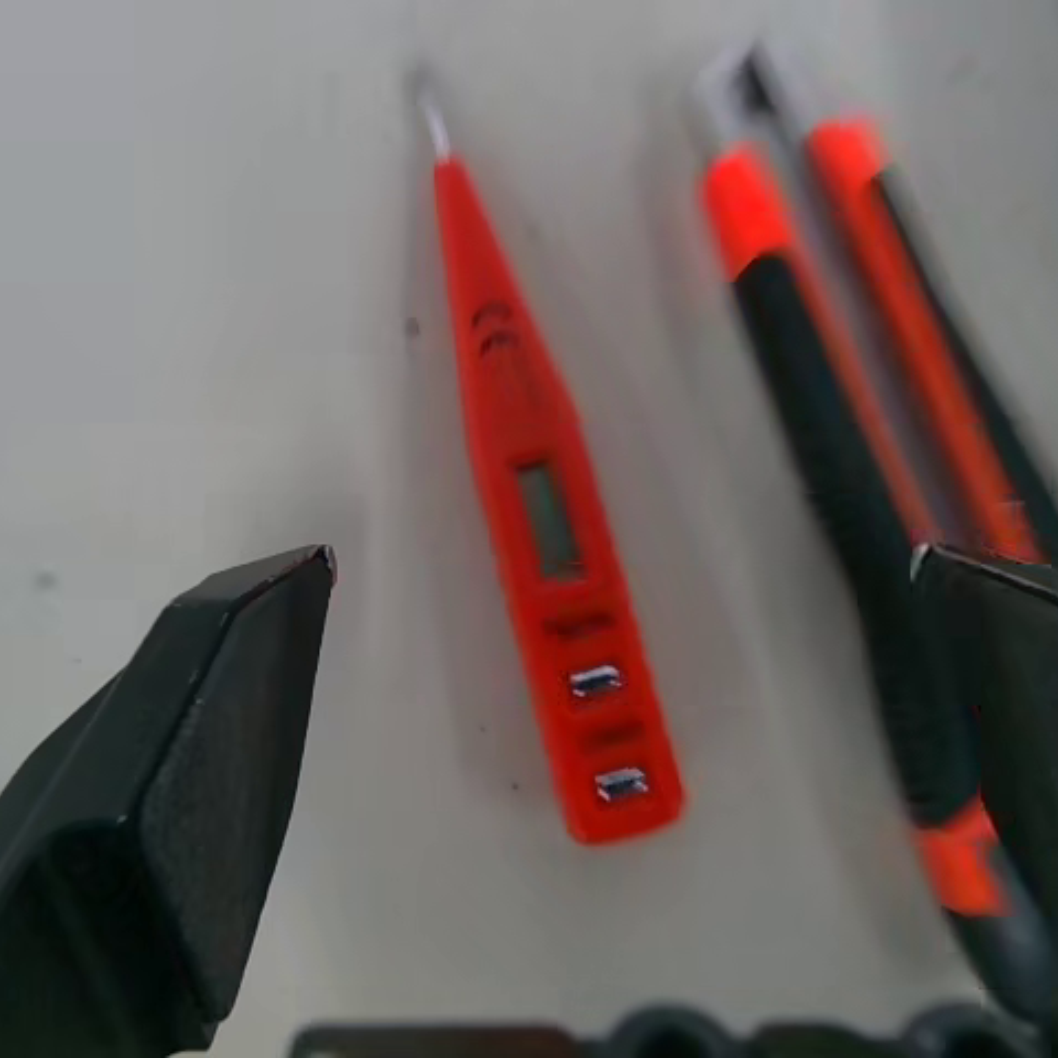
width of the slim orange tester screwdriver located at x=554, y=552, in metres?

My estimate is 0.016 metres.

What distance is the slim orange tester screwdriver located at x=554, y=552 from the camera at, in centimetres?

About 12.5 centimetres.

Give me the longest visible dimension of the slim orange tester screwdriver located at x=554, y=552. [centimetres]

12.3 centimetres end to end.

